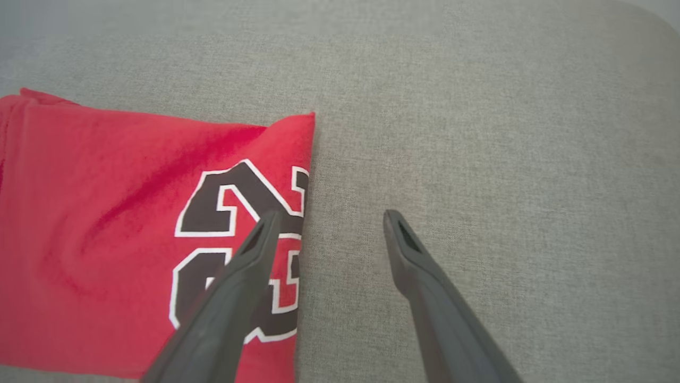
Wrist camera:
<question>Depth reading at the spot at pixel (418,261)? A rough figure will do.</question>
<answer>Roughly 3 inches.</answer>
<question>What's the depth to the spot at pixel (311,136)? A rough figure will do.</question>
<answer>Roughly 7 inches.</answer>
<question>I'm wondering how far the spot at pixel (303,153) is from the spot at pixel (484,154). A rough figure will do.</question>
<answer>Roughly 5 inches.</answer>
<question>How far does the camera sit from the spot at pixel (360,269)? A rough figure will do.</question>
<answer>Roughly 6 inches.</answer>
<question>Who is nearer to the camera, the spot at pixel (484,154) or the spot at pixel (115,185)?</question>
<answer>The spot at pixel (115,185).</answer>
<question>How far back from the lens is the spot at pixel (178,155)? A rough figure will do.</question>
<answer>Roughly 6 inches.</answer>
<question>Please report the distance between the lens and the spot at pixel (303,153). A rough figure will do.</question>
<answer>Roughly 6 inches.</answer>
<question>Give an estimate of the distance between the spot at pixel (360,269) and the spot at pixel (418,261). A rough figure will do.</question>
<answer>Roughly 3 inches.</answer>
